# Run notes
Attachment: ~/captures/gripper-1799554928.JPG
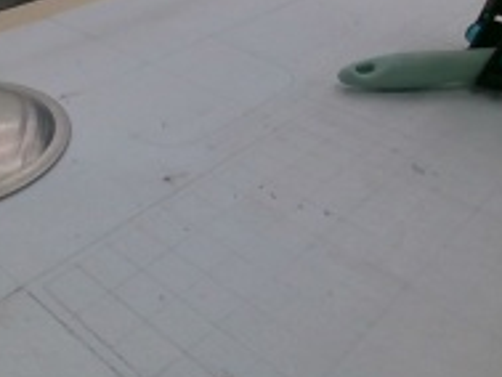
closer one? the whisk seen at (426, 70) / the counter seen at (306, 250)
counter
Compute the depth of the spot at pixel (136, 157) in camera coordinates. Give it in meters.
0.336
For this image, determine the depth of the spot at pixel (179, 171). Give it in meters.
0.328
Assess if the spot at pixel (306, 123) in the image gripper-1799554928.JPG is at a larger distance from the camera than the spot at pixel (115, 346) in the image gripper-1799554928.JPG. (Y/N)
Y
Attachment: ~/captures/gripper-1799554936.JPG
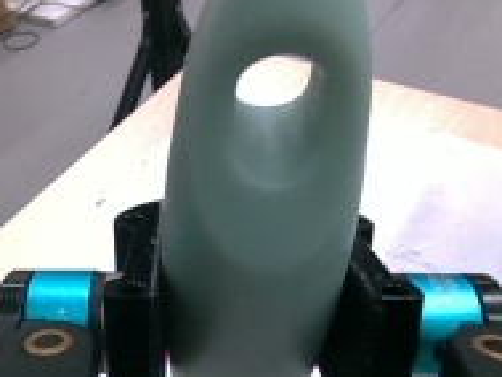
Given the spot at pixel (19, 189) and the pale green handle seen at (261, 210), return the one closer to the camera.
pale green handle seen at (261, 210)
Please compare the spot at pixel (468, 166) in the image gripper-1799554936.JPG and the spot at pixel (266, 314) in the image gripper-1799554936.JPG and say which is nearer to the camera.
spot at pixel (266, 314) in the image gripper-1799554936.JPG
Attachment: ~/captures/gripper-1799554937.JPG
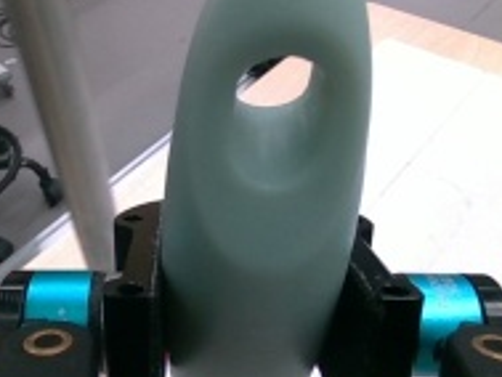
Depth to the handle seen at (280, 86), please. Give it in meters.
0.703
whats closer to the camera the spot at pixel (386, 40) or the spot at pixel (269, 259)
spot at pixel (269, 259)
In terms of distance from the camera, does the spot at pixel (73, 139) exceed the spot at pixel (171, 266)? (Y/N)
Y
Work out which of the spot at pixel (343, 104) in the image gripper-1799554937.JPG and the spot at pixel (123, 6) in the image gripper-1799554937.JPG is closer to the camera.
spot at pixel (343, 104) in the image gripper-1799554937.JPG
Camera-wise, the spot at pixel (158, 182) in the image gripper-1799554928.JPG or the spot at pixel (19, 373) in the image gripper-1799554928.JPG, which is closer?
spot at pixel (19, 373) in the image gripper-1799554928.JPG
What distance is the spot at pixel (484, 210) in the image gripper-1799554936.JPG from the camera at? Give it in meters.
0.578
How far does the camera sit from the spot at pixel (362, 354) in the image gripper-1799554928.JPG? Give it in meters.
0.237
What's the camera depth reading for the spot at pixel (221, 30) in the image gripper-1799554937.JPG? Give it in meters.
0.071
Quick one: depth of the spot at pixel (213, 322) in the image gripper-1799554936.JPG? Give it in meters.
0.089
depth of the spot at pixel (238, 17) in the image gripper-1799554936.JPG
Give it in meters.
0.070
